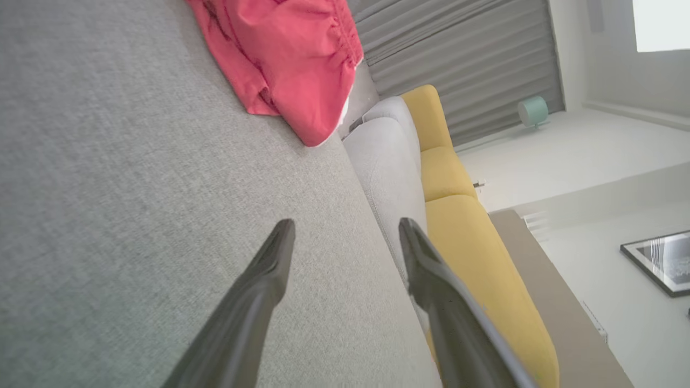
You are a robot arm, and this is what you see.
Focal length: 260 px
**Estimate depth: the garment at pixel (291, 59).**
Looks like 19.5 centimeters.

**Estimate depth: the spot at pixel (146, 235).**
Looks like 12.0 centimeters.

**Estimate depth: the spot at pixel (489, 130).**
Looks like 346.1 centimeters.

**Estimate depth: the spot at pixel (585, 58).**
Looks like 283.6 centimeters.

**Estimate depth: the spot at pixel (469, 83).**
Looks like 325.2 centimeters.

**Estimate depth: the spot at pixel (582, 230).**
Looks like 177.2 centimeters.

